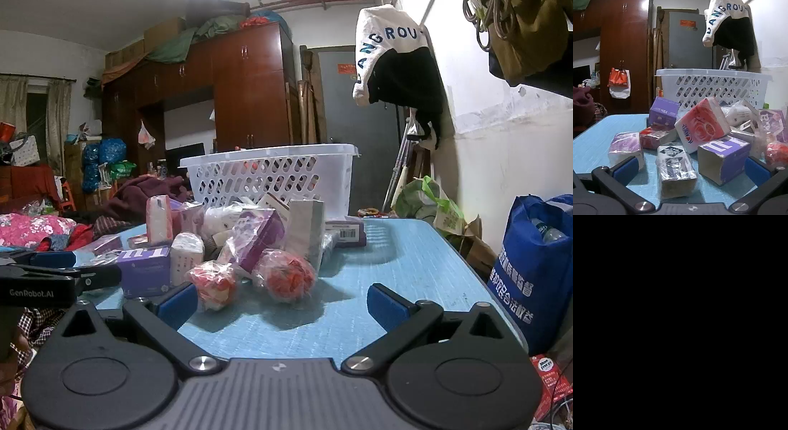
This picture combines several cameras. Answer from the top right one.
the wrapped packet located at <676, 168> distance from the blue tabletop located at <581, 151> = 18.7 cm.
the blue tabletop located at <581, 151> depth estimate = 23.5 cm.
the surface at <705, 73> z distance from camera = 34.1 cm.
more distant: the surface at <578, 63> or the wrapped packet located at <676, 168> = The surface at <578, 63>.
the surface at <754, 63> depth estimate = 136.4 cm.
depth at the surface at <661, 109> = 28.7 cm.
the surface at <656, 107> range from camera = 28.8 cm.
